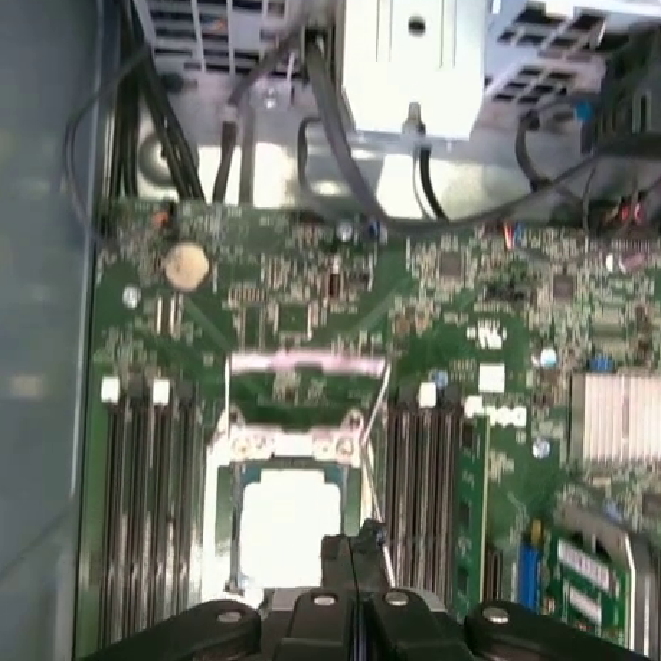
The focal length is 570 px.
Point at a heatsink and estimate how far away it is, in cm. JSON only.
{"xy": [621, 416], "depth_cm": 27.0}
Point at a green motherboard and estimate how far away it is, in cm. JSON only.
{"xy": [300, 379], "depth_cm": 26.2}
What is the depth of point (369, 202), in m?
0.221
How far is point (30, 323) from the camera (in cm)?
18.6
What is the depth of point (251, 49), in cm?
24.4
